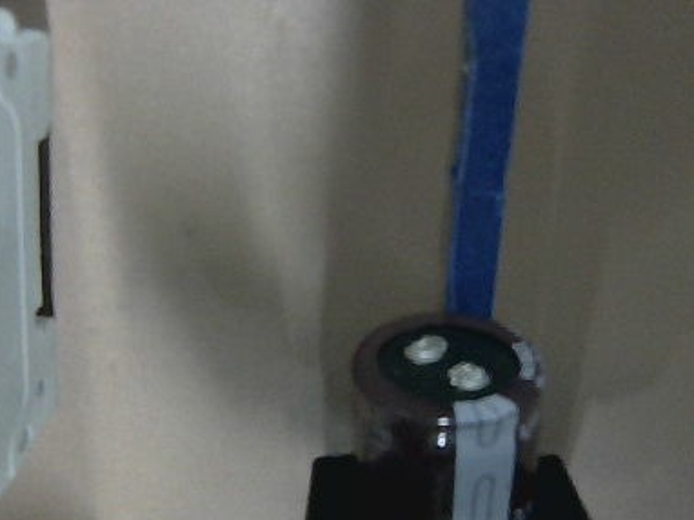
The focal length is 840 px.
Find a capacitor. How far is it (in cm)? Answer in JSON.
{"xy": [447, 384], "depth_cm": 13.4}
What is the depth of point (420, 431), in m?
0.13
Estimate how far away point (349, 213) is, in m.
0.14
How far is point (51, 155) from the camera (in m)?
0.14
